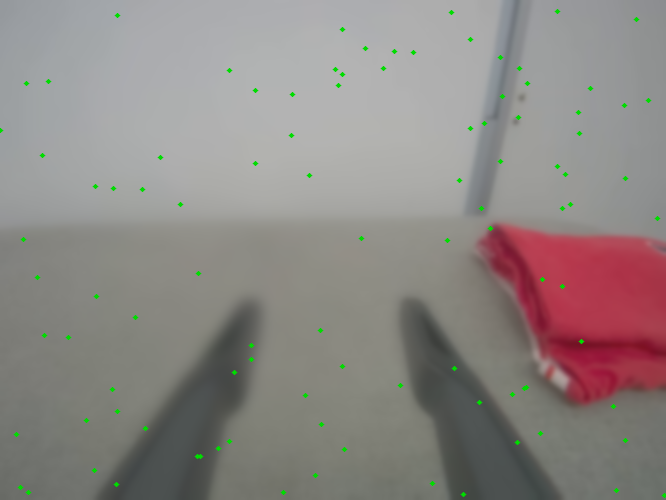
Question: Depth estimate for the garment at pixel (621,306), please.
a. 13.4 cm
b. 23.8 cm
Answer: b.

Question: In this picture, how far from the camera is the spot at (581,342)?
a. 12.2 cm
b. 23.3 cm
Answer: b.

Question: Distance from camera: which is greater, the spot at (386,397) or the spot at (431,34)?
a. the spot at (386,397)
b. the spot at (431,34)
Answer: b.

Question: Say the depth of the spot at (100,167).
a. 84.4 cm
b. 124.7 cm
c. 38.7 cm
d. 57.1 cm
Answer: d.

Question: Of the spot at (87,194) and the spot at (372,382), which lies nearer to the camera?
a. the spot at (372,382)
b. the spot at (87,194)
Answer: a.

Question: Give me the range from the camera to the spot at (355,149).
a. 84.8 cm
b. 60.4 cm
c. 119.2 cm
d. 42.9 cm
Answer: b.

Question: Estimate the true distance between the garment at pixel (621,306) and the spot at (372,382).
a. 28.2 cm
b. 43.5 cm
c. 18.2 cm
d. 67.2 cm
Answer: c.

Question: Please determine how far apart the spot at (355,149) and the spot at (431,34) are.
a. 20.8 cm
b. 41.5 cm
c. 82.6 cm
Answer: a.

